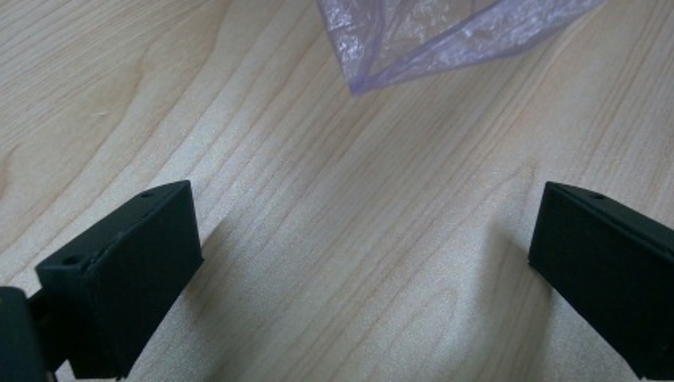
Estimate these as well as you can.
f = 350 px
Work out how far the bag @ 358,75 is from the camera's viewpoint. Approx. 12.2 cm
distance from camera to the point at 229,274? Approx. 9.3 cm
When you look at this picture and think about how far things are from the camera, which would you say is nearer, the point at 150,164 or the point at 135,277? The point at 135,277
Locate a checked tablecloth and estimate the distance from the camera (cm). There isn't a checked tablecloth in this view.
